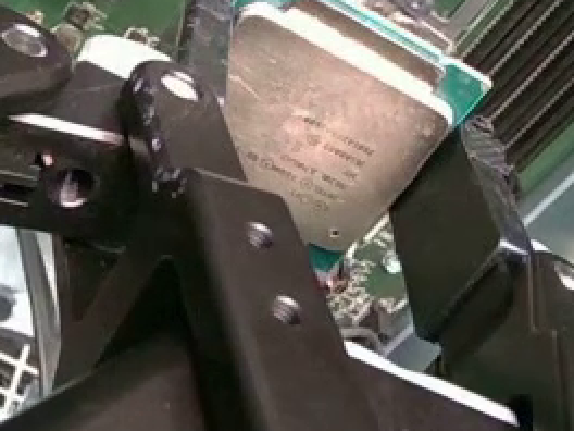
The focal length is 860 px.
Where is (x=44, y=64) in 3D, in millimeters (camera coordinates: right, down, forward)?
(-29, -18, 103)

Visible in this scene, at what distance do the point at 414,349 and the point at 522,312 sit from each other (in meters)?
0.17

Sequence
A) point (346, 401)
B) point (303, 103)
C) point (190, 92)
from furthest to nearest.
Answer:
point (303, 103) → point (190, 92) → point (346, 401)

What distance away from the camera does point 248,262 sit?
0.09 metres

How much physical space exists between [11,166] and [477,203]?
0.07 m

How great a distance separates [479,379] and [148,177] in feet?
0.17

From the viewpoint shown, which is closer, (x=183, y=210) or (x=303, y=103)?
(x=183, y=210)

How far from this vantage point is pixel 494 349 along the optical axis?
117 millimetres

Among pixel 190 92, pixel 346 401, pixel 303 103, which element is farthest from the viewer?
pixel 303 103

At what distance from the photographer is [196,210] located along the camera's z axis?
8.9 cm

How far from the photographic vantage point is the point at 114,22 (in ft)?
0.75

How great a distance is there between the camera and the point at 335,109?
0.14 m

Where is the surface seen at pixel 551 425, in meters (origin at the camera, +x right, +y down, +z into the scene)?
(0.028, 0.022, 0.094)

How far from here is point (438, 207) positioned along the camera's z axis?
0.473 feet

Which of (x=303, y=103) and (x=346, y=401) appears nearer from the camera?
(x=346, y=401)

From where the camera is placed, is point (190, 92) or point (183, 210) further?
point (190, 92)

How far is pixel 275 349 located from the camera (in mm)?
76

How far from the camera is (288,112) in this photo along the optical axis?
0.14m

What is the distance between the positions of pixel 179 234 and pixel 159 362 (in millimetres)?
16

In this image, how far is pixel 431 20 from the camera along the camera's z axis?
22.8cm

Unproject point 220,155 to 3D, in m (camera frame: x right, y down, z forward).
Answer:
(-0.008, -0.007, 0.103)

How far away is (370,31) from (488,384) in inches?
2.37

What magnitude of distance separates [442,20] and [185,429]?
177 mm
